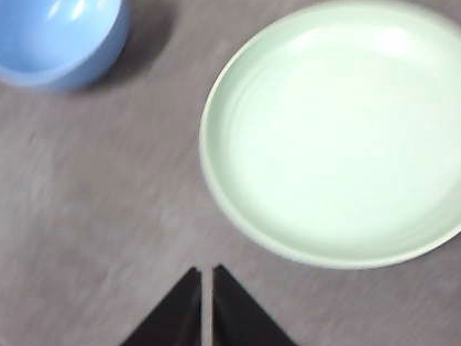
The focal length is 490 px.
### Advance the TCP 15 cm along its approach direction: would it remain short of the plate located at (x=358, y=130)? Format: JSON
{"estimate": true}

### Where is the plate located at (x=358, y=130) left-right relative to the gripper fingers, and how far? (Unit: cm) Format: JSON Use signs: + is right.
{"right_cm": 10.9}

